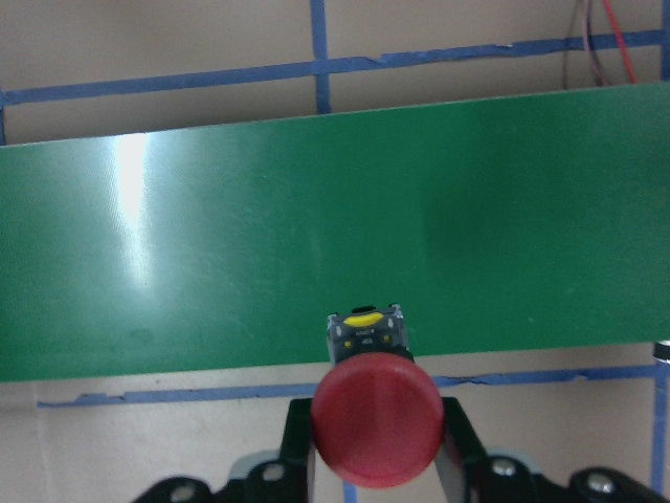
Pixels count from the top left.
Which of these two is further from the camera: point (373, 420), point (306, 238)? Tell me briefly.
point (306, 238)
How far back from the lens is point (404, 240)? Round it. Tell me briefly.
11 inches, roughly.
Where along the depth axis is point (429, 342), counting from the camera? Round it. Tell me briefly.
Roughly 11 inches.
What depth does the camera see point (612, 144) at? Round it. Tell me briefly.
I'd estimate 11 inches.
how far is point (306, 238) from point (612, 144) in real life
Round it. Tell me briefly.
7 inches or so.
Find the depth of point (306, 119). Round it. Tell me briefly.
11 inches, roughly.
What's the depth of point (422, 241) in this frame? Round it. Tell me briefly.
Around 11 inches.
